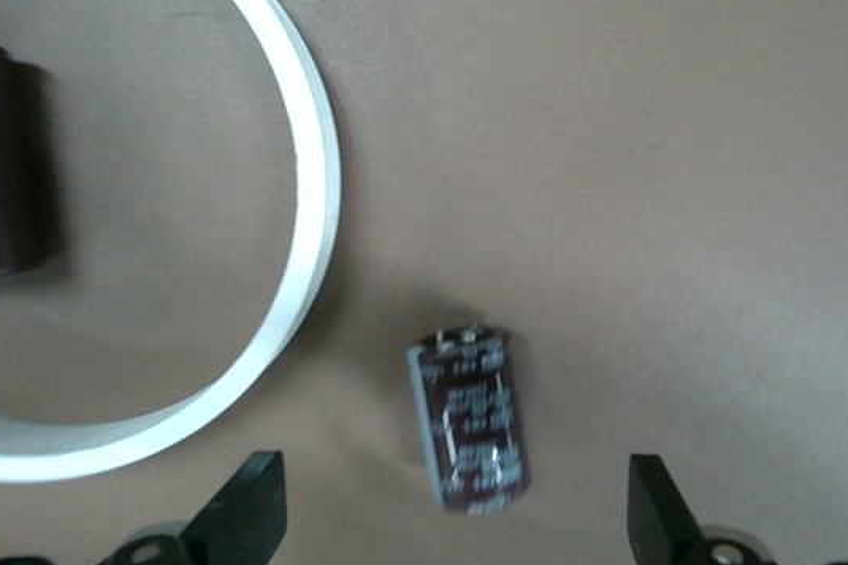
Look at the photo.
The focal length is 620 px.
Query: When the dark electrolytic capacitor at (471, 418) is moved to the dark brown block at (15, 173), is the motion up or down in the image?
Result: up
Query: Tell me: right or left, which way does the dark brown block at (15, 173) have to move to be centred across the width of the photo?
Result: right
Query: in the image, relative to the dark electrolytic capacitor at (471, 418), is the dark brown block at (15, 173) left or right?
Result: left
